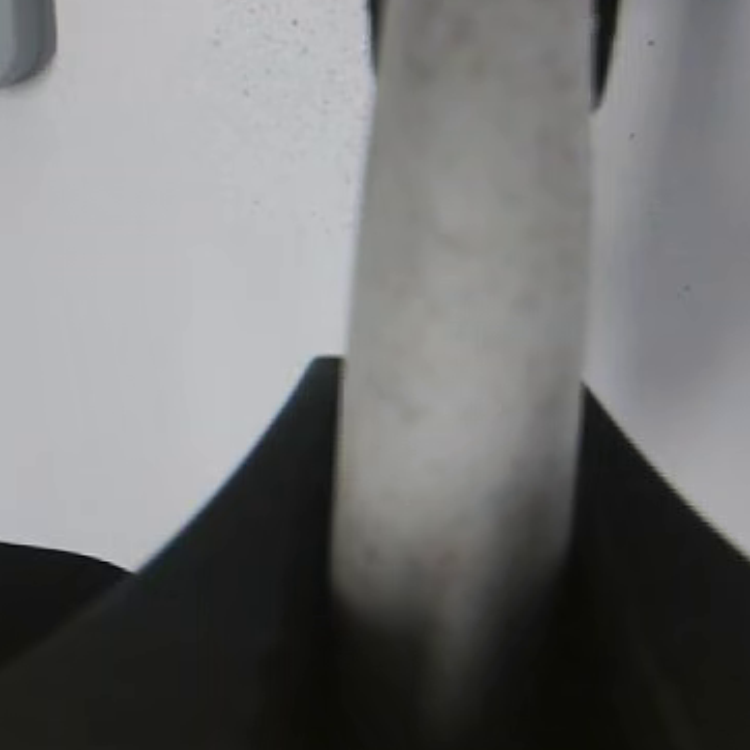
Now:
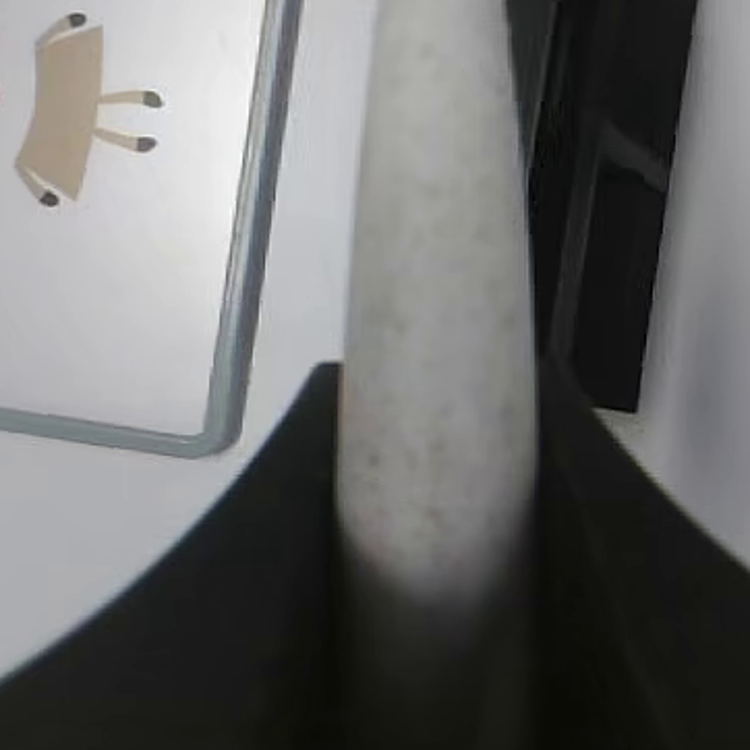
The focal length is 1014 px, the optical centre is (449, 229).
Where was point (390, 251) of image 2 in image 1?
moved
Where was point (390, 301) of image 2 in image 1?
moved
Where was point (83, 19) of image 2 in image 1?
out of view
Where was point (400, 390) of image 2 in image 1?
moved
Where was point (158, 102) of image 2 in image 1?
out of view
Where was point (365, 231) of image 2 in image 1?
moved
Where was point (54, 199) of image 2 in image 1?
out of view
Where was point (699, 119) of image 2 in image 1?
out of view
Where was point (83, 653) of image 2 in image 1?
on the gripper
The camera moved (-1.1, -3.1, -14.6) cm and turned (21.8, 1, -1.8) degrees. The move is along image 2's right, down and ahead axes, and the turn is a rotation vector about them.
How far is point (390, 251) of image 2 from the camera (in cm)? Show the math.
Same point in image 1: it moved, so can't triangulate
Estimated depth: about 9.4 cm
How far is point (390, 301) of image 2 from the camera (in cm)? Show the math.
Same point in image 1: it moved, so can't triangulate
Estimated depth: about 9.3 cm
